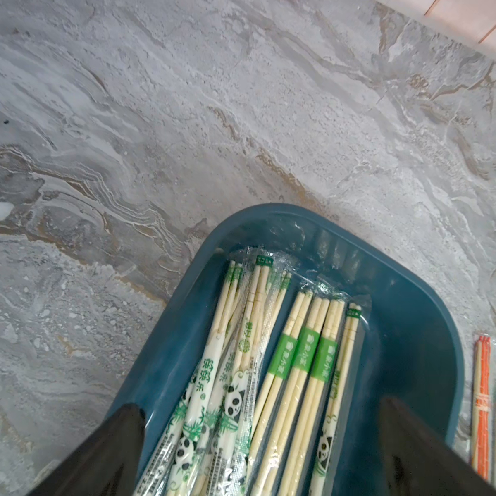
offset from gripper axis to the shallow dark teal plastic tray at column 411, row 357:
right: 100 mm; down: 51 mm
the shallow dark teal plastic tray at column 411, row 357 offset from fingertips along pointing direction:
72 mm
